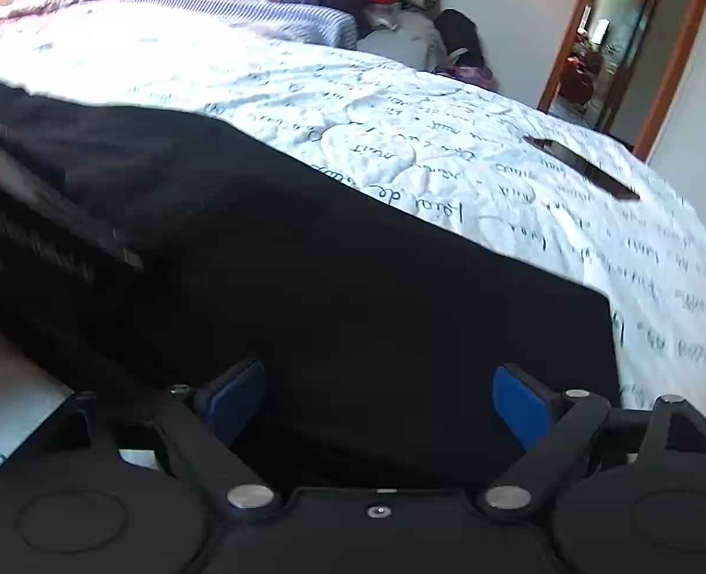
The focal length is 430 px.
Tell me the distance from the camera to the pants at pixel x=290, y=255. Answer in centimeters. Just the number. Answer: 21.0
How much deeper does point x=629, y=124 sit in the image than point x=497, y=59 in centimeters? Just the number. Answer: 104.7
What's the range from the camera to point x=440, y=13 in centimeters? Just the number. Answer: 217.6
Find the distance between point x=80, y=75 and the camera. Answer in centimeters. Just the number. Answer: 40.7
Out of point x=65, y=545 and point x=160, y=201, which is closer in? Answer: point x=65, y=545
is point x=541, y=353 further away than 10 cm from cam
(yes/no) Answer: Yes
